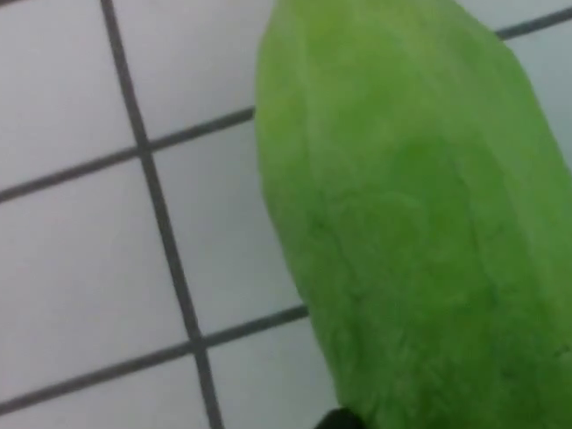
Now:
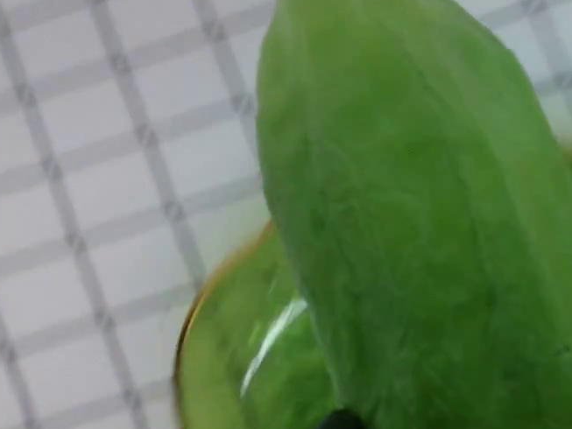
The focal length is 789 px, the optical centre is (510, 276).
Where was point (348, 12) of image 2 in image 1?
moved
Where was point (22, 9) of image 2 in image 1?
out of view
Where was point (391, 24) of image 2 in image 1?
moved
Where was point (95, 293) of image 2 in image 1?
out of view
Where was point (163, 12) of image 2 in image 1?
out of view
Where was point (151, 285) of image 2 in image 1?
out of view
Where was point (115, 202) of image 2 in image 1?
out of view
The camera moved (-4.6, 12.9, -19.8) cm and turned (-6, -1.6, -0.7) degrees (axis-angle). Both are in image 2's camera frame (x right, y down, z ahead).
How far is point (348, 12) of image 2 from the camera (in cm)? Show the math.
Match in image 1: it moved, so can't triangulate
Estimated depth ~ 11.0 cm
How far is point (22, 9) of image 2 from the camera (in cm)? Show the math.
Match in image 1: out of view, so can't triangulate
Estimated depth ~ 36.2 cm
